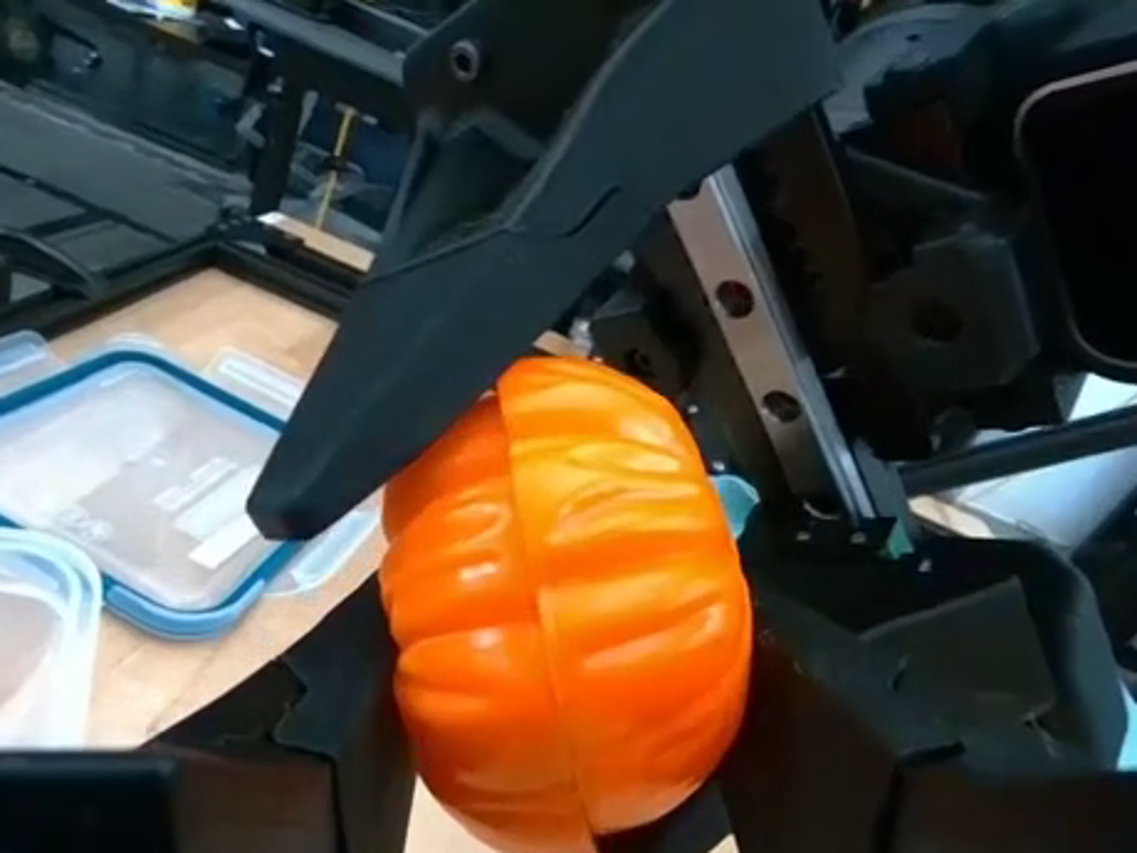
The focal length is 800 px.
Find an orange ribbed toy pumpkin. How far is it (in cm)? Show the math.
Location: (564, 584)
Edge pixels: (393, 632), (746, 585)
Apparent size = √((746 − 393)² + (632 − 585)²) = 356 px
Real size ≈ 3.5 cm
Depth = focal length × real size / apparent size = 800 × 3.5 / 356 = 7.9 cm
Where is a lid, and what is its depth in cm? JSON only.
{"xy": [102, 448], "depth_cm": 39.1}
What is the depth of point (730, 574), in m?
0.078
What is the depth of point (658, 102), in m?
0.085
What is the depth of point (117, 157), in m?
3.149
